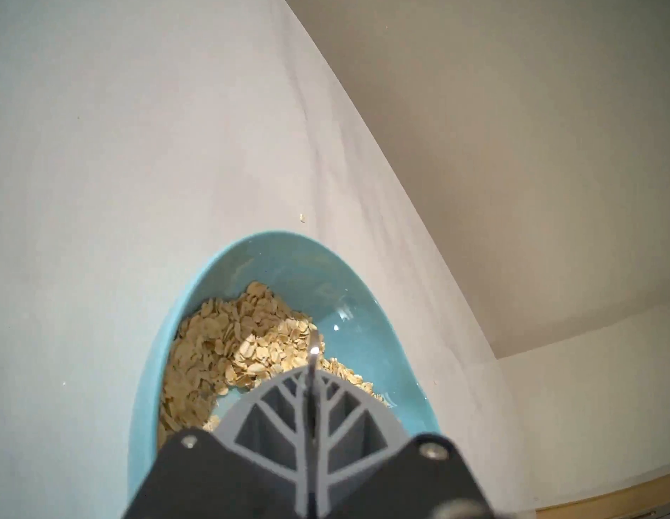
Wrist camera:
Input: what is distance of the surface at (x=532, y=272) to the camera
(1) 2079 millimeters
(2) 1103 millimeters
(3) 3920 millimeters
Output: 2
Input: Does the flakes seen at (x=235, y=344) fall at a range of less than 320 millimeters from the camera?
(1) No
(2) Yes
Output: 2
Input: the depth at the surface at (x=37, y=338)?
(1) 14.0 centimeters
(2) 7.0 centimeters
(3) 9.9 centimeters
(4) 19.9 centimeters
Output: 3
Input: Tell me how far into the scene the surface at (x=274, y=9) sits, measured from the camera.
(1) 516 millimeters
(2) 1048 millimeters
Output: 1
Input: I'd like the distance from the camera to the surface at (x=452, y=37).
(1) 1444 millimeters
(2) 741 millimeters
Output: 2
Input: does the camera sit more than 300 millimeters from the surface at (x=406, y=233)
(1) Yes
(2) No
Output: 1
